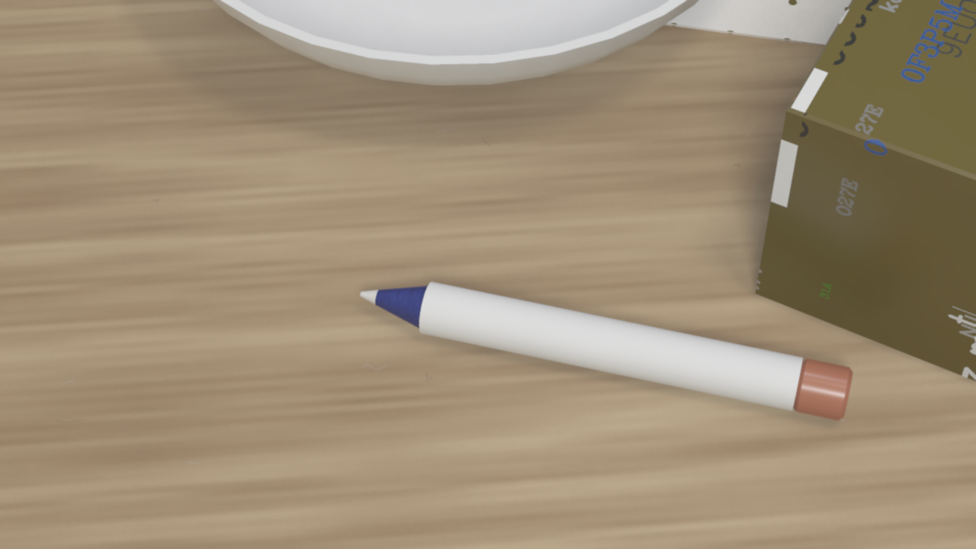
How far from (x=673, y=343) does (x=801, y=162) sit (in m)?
0.056

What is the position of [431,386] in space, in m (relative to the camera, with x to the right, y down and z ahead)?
(-0.014, 0.028, 0.479)

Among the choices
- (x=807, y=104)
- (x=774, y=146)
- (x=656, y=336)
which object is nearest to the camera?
(x=807, y=104)

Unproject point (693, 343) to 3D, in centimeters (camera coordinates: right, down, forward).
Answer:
(5.1, 1.7, 47.0)

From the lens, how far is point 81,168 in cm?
52.5

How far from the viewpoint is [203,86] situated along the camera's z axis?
0.545m

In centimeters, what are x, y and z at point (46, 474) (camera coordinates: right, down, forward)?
(-10.8, 4.9, 46.3)

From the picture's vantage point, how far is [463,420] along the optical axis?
18.59 inches

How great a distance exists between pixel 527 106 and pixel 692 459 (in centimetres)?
12.6

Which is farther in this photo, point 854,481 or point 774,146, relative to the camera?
point 774,146

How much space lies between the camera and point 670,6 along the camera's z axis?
1.641ft

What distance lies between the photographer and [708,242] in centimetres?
50.7

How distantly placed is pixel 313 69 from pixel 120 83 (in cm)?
5.6

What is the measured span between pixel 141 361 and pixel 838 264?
0.585 ft

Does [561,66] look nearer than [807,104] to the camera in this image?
No

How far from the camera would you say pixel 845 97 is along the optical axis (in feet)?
1.448

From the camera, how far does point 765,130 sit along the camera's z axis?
0.532 meters

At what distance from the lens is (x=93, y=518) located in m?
0.456

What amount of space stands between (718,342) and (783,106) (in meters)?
0.097

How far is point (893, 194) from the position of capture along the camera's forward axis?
442 mm

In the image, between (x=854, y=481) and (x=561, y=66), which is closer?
(x=854, y=481)

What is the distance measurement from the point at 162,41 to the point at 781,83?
0.181 m

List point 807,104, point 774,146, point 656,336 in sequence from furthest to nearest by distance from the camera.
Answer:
1. point 774,146
2. point 656,336
3. point 807,104
